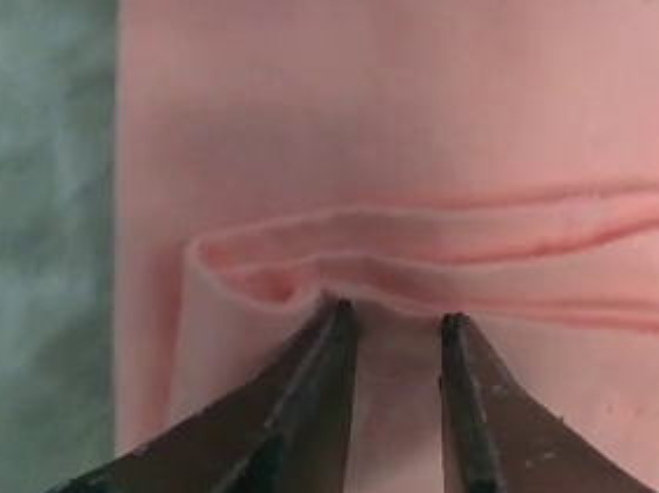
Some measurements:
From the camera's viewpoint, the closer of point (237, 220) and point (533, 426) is point (533, 426).
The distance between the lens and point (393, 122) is 5.6 inches.
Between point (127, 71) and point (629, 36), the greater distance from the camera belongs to point (629, 36).
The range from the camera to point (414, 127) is 5.6 inches.
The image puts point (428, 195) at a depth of 5.8 inches.
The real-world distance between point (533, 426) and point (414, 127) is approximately 2.4 inches.
